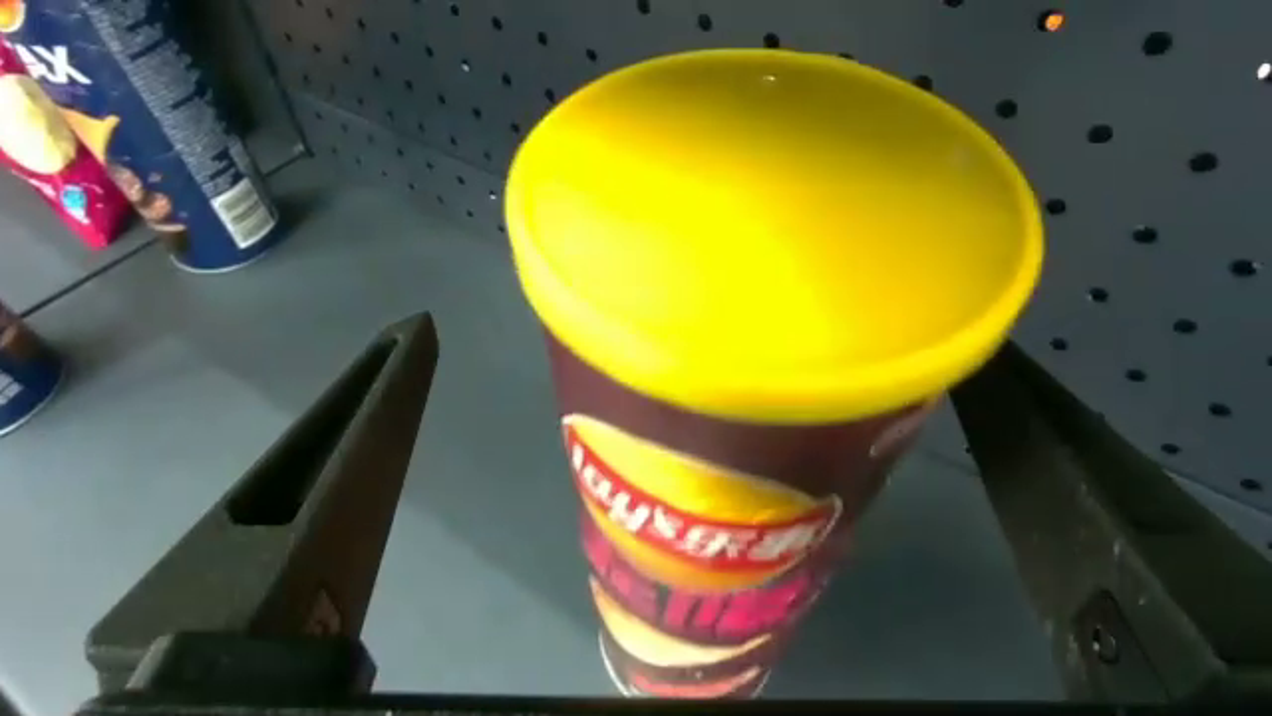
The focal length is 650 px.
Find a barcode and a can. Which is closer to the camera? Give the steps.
Barcode: at (245, 211), depth ≈ 35.5 cm
Can: at (100, 48), depth ≈ 27.3 cm
Compare the depths: 27.3 < 35.5
Answer: can
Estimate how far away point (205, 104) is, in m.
0.314
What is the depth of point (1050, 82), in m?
0.187
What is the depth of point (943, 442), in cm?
28.9
